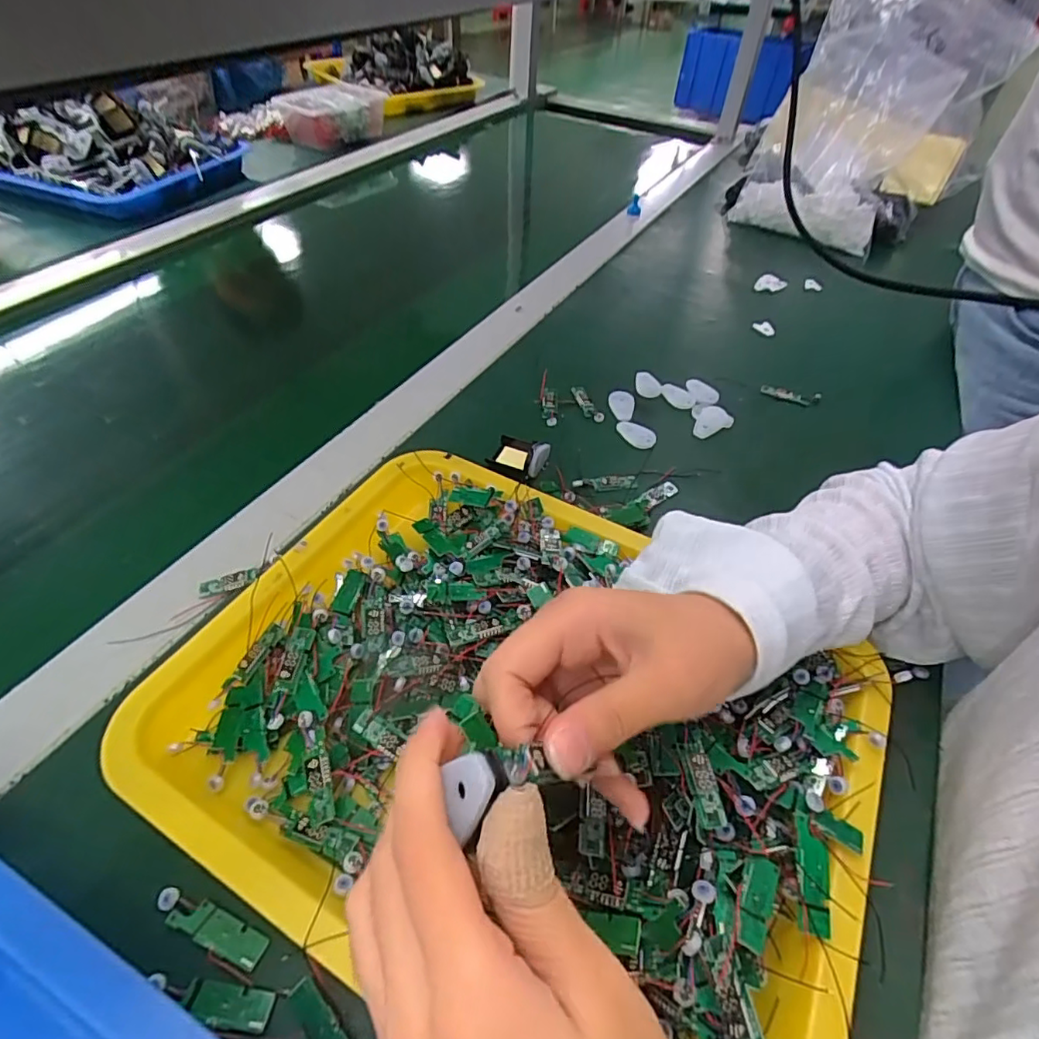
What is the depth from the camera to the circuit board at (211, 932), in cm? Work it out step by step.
Edges: (172, 909), (259, 962)
Actual span parallel to the image plane ≈ 4.3 cm
Apparent span = √((259 − 172)² + (962 − 909)²) = 102 px
Focal length ≈ 560 px
Distance = focal length × actual span ÷ apparent span = 560 × 4.3 ÷ 102 = 23.6 cm
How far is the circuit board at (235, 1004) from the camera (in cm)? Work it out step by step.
Edges: (183, 1000), (271, 1016)
Actual span parallel to the image plane ≈ 3.5 cm
Apparent span = √((271 − 183)² + (1016 − 1000)²) = 89 px
Distance = focal length × actual span ÷ apparent span = 560 × 3.5 ÷ 89 = 22.0 cm
